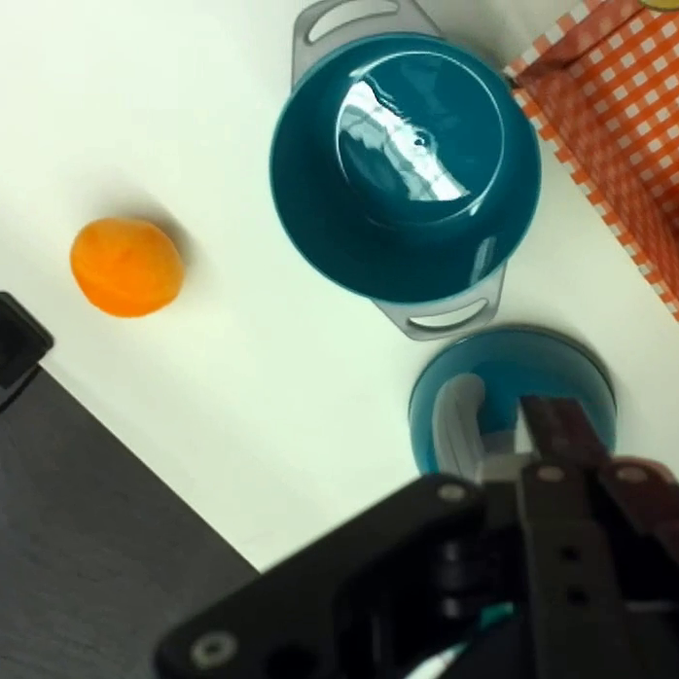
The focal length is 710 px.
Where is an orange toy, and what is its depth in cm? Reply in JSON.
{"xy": [126, 268], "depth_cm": 37.2}
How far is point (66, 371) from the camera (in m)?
0.454
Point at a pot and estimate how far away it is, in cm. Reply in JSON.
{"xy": [319, 229], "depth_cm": 33.6}
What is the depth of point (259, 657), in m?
0.085
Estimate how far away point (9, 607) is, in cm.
85.8
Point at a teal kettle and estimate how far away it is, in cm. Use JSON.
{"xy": [514, 364], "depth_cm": 38.4}
